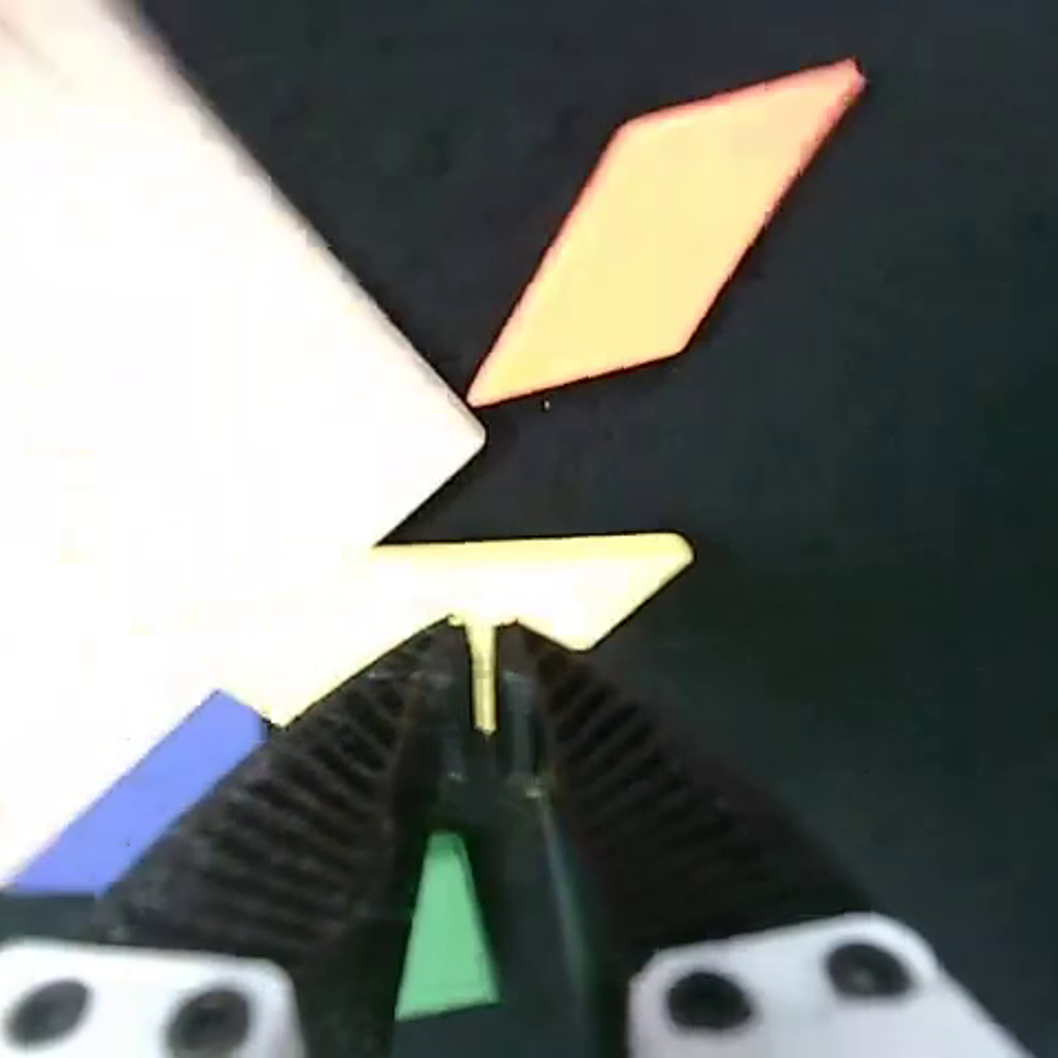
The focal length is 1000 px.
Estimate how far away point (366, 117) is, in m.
0.154
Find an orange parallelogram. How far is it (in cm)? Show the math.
Position in the image: (664, 221)
Endpoints: (586, 181), (728, 279)
Size in pixels = √((728 - 586)² + (279 - 181)²) = 173 px
Physical size ≈ 2.8 cm
Depth = focal length · physical size / size in pixels = 1000 · 2.8 / 173 = 16.2 cm
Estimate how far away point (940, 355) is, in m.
0.176
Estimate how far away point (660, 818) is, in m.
0.095
